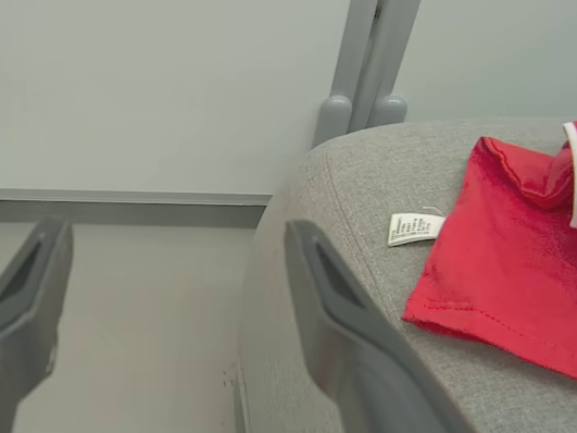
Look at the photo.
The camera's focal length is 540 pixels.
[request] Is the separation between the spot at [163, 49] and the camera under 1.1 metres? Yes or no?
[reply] yes
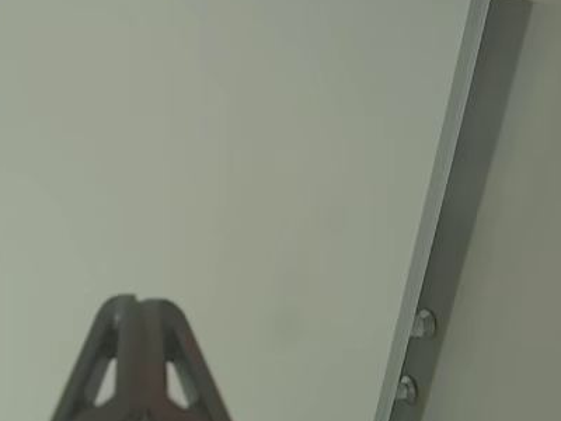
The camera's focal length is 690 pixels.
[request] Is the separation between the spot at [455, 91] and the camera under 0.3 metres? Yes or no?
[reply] no
